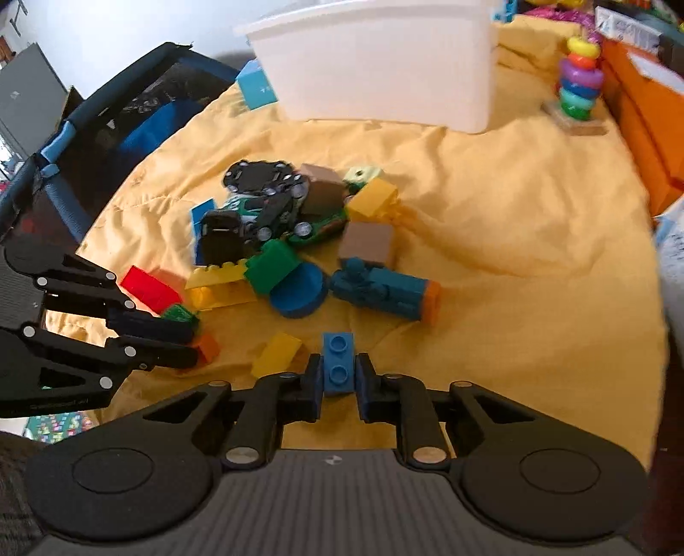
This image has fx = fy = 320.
Input: For the teal toy, is its width over 0.044 m? True or false?
Output: False.
Input: Estimate the physical length of the teal toy from the picture.
Output: About 0.06 m.
Input: Is the blue brick or the white bin the nearer one?
Output: The blue brick.
Input: What's the range from the camera to the teal toy?
Output: About 0.17 m.
